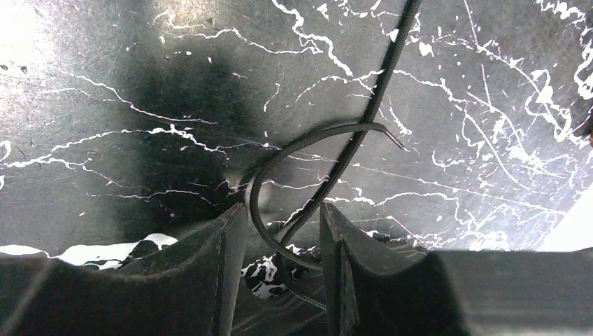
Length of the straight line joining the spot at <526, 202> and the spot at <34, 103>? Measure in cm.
39.7
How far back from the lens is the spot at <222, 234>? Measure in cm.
10.8
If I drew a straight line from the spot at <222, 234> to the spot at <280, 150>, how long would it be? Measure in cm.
5.3
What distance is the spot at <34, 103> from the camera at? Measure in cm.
9.5
